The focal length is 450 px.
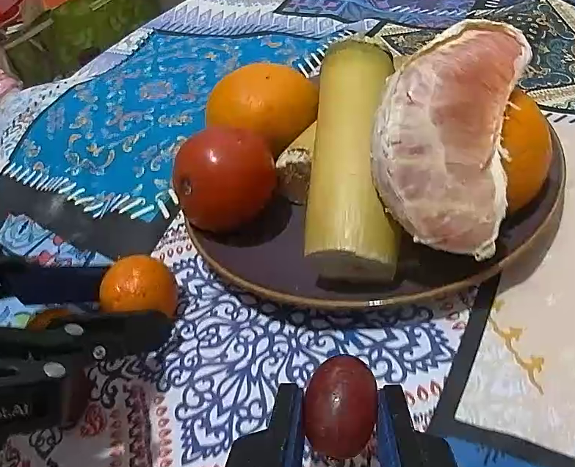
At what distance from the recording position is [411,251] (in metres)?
0.177

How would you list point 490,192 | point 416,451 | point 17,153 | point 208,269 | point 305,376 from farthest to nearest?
point 17,153 → point 208,269 → point 305,376 → point 490,192 → point 416,451

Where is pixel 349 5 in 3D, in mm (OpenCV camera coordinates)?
(59, -240, 431)

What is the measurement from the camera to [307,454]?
0.138 meters

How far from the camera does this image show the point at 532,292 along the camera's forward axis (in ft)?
0.533

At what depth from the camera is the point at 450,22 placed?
381mm

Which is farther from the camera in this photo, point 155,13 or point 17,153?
point 155,13

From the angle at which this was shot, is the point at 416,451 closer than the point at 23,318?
Yes

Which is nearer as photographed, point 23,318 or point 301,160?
point 301,160

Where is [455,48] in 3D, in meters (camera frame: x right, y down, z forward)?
(0.062, -0.073, 0.157)

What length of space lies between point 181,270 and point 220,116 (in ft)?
0.276

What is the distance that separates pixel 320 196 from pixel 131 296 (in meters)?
0.090

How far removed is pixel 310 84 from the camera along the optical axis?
24.6cm

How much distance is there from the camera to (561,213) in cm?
18.5

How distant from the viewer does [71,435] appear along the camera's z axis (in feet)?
0.551

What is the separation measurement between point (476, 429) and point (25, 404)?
0.142 m

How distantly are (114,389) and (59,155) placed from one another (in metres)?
0.230

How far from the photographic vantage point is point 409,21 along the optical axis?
1.297 feet

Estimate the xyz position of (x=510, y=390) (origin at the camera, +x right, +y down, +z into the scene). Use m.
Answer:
(0.078, 0.054, 0.138)

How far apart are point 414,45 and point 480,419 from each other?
32.0 cm

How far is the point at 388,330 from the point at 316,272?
42 mm

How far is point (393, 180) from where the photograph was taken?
0.143m

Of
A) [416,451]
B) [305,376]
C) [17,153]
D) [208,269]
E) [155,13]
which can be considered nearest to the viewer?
[416,451]
